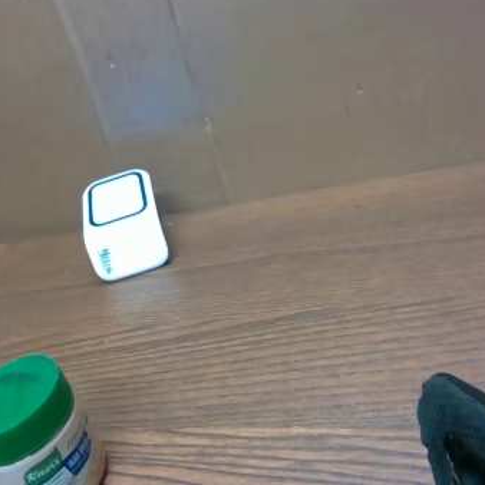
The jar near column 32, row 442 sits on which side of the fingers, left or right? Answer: That's left.
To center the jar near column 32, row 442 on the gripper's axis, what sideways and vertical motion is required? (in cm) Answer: Go 9.3 centimeters left and 14.6 centimeters down.
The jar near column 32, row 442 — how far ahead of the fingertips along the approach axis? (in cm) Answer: 11.1 centimeters ahead.
